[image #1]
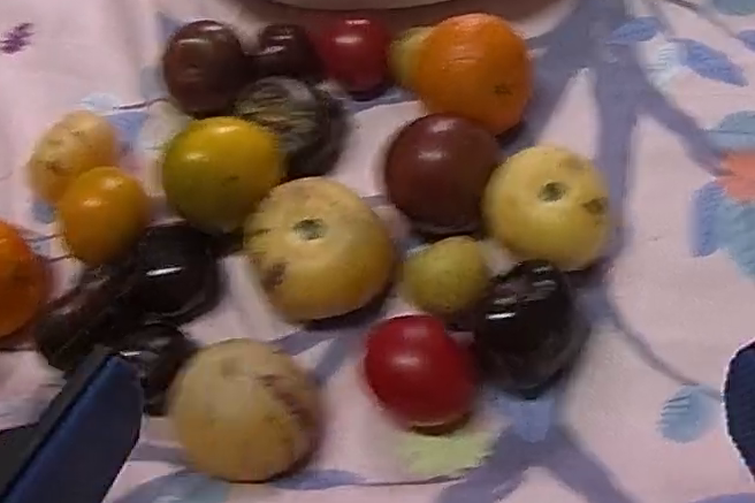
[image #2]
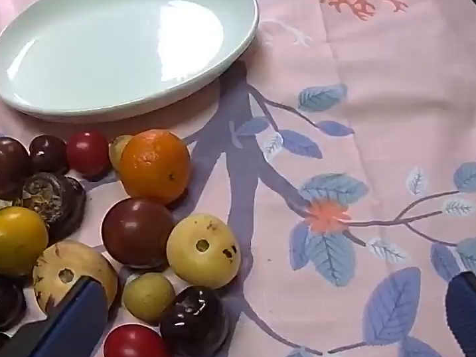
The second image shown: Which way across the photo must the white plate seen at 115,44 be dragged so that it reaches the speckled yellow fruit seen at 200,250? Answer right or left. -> Right
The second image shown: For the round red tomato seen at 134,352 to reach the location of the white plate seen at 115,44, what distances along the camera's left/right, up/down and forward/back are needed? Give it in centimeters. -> Left 9 centimeters, up 20 centimeters, forward 19 centimeters
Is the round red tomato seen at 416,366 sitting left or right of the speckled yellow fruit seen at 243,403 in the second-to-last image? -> Right
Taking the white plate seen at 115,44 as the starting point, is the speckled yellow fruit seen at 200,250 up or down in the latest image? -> Down
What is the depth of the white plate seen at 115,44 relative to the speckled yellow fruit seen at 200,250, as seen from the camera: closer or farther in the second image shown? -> Farther
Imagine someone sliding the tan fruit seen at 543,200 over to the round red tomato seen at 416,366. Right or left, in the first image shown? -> Left
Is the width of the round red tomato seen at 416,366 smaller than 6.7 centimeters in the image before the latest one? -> Yes
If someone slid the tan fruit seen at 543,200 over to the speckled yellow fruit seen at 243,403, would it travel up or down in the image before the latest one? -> Down
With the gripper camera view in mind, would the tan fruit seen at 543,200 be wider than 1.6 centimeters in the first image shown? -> Yes
